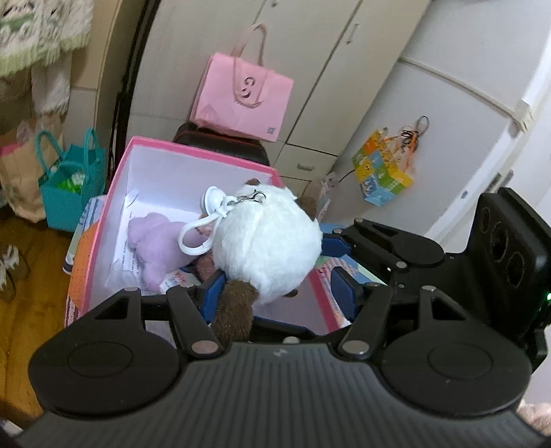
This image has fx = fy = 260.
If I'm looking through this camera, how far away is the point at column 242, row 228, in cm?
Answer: About 13.6 centimetres
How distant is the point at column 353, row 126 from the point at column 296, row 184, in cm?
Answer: About 43.7 centimetres
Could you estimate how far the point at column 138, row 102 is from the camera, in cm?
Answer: About 79.1 centimetres
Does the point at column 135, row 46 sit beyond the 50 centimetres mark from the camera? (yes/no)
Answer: Yes
